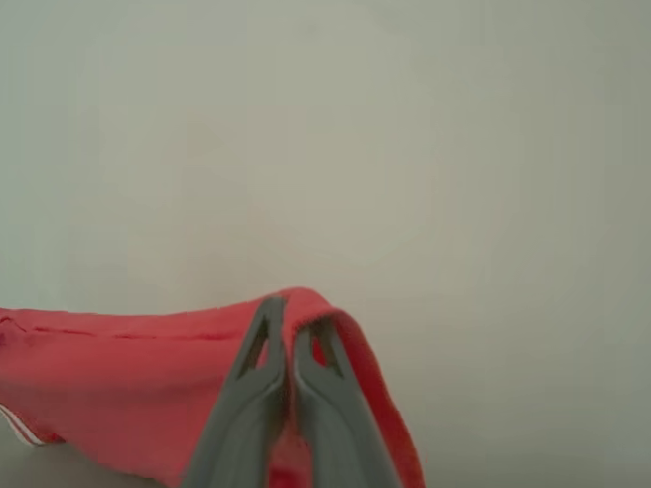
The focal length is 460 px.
**Question:** What is the depth value of point (74,217)? Reply in plain English.
**Answer:** Approximately 53.5 centimeters.

**Question:** What is the depth value of the garment at (111,373)? Reply in plain English.
**Answer:** Approximately 17.9 centimeters.

**Question:** What is the depth value of point (49,101)? Reply in plain English.
**Answer:** Approximately 49.6 centimeters.

